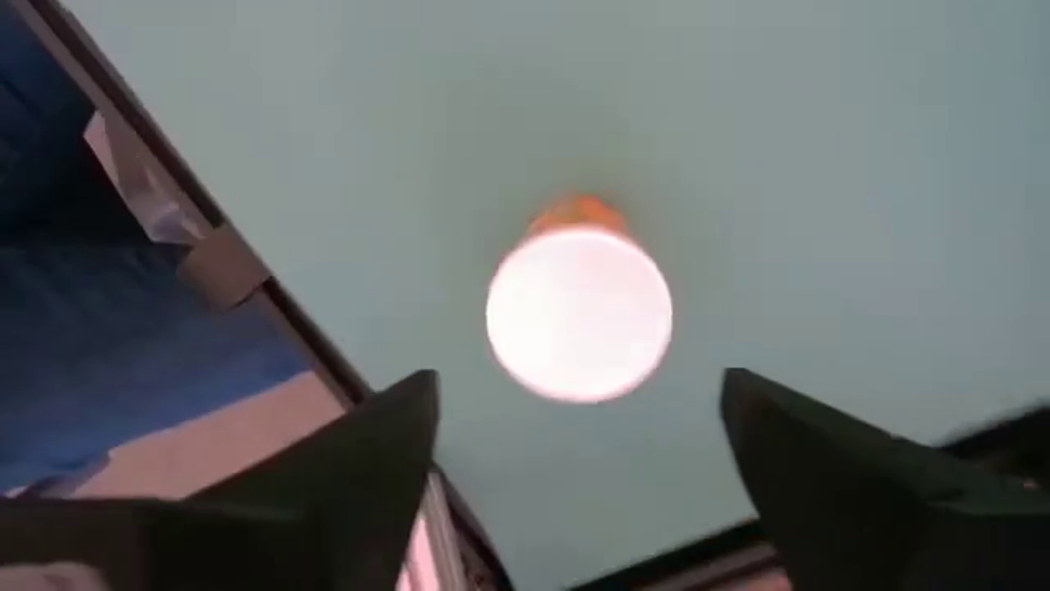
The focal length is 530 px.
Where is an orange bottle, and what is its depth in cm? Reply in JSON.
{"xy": [578, 309], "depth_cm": 12.0}
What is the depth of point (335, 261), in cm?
18.9
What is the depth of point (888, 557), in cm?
6.3
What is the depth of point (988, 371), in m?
0.182
